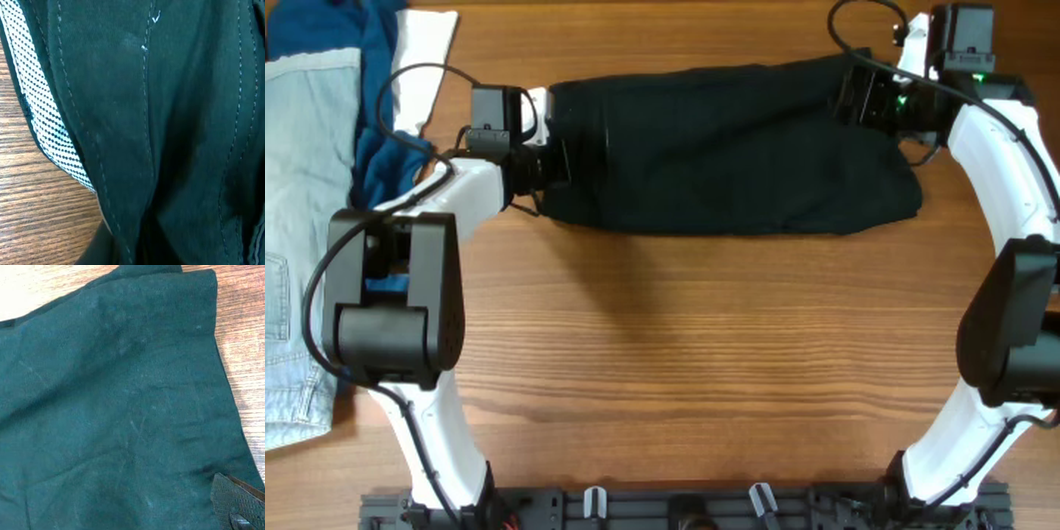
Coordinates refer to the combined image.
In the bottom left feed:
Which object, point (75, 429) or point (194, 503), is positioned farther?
point (75, 429)

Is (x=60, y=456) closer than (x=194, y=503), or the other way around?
(x=194, y=503)

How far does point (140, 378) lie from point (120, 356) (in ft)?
0.09

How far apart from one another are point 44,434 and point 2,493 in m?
0.08

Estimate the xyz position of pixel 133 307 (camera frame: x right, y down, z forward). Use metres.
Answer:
(0.000, -0.075, 0.199)

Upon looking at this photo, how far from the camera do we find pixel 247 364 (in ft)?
0.65

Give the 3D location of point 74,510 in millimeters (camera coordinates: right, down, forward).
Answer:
(-53, 103, 212)

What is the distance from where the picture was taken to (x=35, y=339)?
0.22 m

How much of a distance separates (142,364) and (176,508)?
0.12 meters

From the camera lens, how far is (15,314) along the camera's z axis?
0.781 feet

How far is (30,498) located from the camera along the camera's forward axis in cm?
22.1

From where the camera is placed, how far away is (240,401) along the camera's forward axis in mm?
198

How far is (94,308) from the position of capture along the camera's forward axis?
7.87 inches

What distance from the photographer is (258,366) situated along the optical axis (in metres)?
0.20

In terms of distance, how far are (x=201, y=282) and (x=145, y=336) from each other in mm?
58

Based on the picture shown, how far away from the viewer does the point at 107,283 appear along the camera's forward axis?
0.20 m
